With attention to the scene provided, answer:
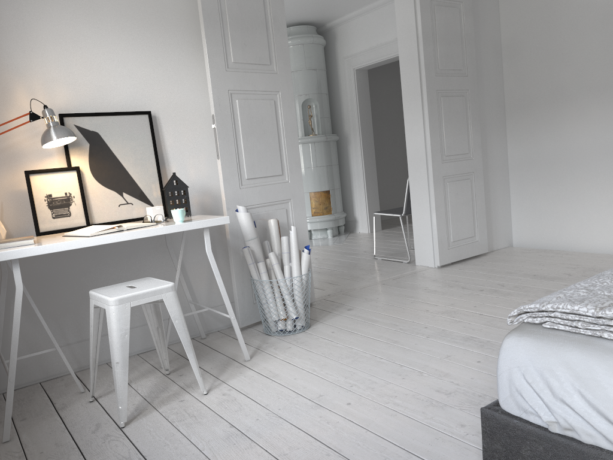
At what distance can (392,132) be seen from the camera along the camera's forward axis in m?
8.36

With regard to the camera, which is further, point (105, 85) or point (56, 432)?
point (105, 85)

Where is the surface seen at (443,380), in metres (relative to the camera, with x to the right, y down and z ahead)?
(0.60, 0.66, 2.32)

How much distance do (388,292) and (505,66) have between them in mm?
2584

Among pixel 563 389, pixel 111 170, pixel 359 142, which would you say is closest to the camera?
pixel 563 389

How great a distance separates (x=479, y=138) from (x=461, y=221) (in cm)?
77

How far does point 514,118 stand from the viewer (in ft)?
16.3

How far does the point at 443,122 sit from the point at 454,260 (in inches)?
46.5

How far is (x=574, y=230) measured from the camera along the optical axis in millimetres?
4676

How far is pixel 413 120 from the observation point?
451 centimetres

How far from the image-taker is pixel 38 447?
2096 millimetres

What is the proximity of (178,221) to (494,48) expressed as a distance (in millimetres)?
3699

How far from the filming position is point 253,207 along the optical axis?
338 cm

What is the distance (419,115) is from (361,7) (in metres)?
2.62

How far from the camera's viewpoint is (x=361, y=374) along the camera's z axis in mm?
2476

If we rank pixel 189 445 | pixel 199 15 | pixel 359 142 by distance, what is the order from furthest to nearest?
1. pixel 359 142
2. pixel 199 15
3. pixel 189 445

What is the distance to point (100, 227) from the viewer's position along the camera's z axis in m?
2.48

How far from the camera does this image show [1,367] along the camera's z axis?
272 cm

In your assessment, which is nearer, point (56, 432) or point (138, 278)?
point (56, 432)

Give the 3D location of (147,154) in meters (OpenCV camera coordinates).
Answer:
(-0.91, -0.42, 3.04)

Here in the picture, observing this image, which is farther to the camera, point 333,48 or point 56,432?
point 333,48

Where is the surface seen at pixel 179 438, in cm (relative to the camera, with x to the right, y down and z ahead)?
(-49, 81, 205)

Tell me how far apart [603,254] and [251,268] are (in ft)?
10.1
